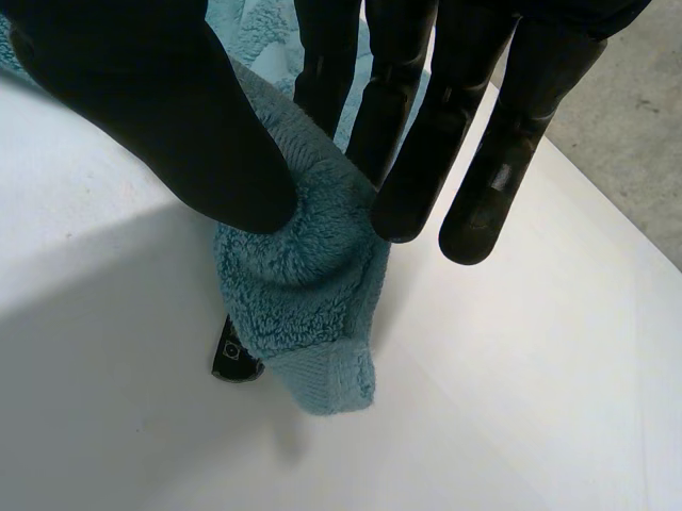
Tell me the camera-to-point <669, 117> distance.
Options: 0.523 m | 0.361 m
0.523 m
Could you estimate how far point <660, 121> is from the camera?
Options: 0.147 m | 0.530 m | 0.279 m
0.530 m
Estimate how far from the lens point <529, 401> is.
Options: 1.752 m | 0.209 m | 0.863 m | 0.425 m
0.209 m
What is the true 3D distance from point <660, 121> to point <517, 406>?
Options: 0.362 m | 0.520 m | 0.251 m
0.520 m
